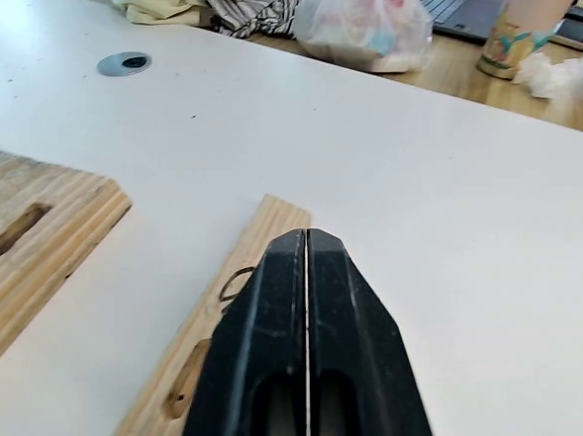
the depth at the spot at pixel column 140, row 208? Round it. 22cm, roughly.
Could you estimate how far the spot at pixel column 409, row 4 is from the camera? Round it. About 37cm.
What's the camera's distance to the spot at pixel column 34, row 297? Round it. Close to 16cm.
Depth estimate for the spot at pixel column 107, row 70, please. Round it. Maybe 36cm.
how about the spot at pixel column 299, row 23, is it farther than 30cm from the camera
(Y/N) Y
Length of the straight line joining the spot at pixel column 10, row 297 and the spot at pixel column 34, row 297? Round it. About 1cm apart.
